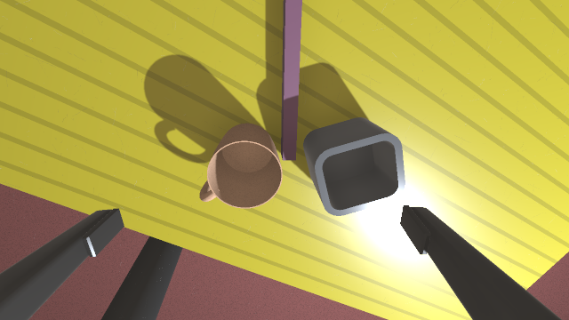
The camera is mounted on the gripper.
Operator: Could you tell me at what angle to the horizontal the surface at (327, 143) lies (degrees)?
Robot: 90
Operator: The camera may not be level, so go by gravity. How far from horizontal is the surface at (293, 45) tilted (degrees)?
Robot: 0
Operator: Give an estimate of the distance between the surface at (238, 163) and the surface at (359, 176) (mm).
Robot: 169
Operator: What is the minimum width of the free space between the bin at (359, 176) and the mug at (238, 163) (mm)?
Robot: 36
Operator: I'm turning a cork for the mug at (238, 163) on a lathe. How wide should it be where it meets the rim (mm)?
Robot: 75
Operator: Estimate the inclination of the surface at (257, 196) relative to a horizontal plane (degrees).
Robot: 89
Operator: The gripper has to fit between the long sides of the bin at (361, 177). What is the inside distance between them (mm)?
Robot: 72
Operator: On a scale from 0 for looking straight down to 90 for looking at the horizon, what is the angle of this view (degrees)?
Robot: 23
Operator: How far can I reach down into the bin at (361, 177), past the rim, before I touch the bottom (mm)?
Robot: 68
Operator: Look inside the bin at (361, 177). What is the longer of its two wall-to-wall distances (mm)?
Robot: 82
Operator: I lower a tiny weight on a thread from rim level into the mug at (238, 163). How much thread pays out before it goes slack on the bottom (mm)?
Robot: 83
